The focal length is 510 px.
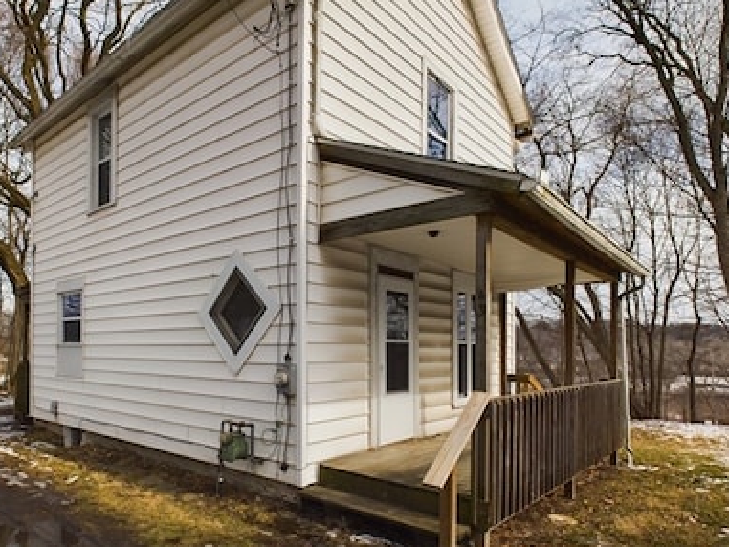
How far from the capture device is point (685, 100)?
1490 centimetres

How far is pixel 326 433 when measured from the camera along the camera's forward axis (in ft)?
15.6

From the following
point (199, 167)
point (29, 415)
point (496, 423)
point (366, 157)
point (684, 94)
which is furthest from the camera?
point (684, 94)

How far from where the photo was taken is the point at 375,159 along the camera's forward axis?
4559 mm

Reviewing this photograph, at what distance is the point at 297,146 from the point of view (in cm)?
492

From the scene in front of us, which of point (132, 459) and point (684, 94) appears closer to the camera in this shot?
point (132, 459)

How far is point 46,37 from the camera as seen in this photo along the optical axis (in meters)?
12.6

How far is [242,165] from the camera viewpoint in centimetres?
537

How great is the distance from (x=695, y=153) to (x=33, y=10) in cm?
1680

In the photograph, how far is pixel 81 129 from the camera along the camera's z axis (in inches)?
314

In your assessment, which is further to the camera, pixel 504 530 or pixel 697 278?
pixel 697 278

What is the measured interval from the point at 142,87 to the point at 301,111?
3.18 m

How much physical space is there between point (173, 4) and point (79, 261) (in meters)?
4.10

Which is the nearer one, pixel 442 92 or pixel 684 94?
pixel 442 92

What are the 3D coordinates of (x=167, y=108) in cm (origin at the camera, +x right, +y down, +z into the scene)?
(-250, -202, 637)

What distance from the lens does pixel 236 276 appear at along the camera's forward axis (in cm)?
525

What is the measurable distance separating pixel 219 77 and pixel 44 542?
489cm

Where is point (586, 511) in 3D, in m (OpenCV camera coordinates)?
(2.07, 2.29, 4.85)

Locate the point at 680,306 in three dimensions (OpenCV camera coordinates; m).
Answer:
(11.02, 1.37, 19.35)

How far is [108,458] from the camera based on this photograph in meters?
6.35

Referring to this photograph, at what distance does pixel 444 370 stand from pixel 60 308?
644 cm

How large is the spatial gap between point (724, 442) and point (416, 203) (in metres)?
7.99

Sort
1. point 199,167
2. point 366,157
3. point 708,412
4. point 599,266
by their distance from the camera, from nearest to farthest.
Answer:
1. point 366,157
2. point 199,167
3. point 599,266
4. point 708,412
